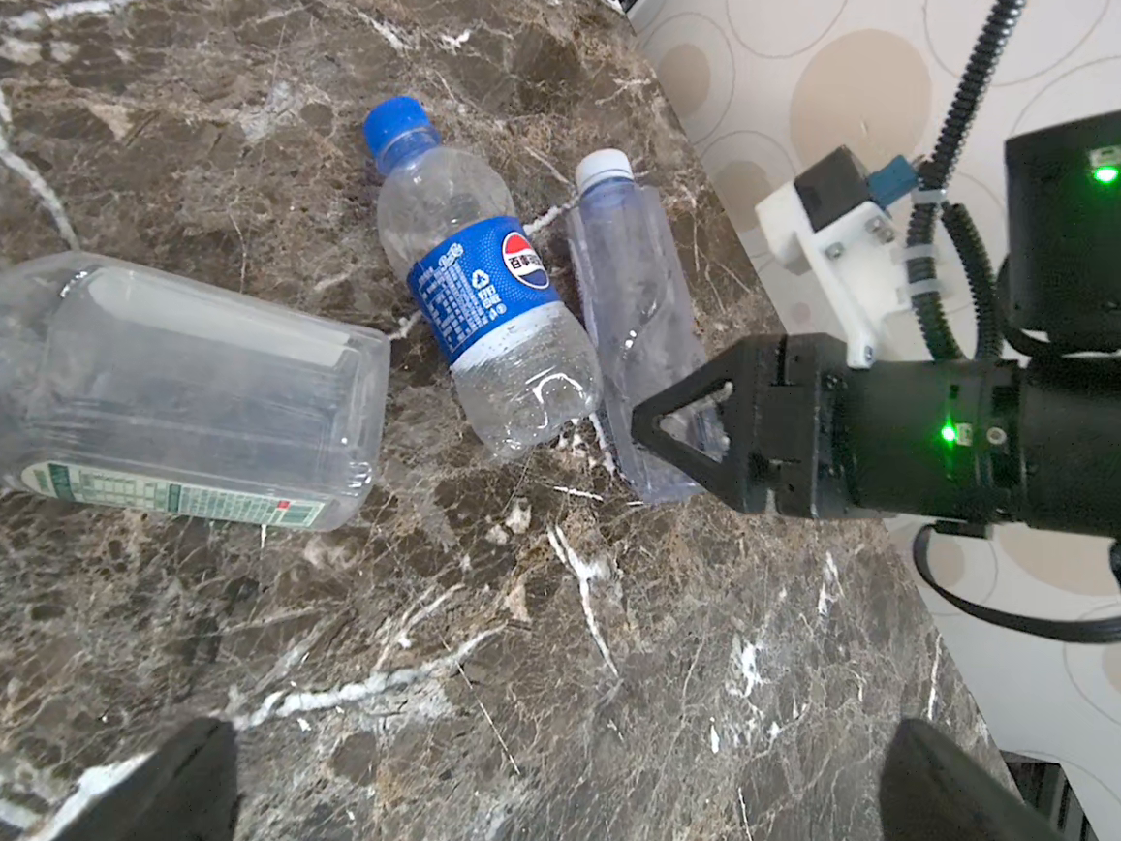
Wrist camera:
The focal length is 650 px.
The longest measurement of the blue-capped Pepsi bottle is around 15.7 cm.
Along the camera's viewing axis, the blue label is 26.6 cm out.
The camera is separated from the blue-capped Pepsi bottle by 26.4 cm.
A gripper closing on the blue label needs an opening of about 5.3 cm.
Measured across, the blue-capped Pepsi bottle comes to 5.3 cm.
